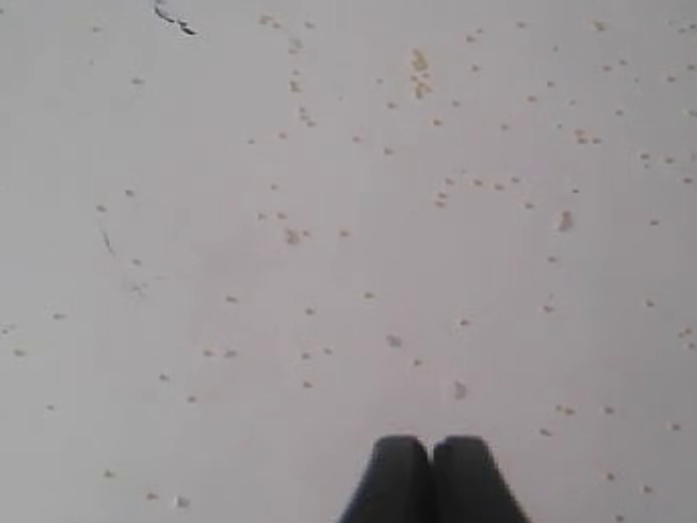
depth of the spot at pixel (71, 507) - 28.0 centimetres
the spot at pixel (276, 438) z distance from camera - 28.2 centimetres
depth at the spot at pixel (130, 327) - 28.7 centimetres
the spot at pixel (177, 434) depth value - 28.2 centimetres
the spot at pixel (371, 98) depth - 29.8 centimetres
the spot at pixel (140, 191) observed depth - 29.3 centimetres
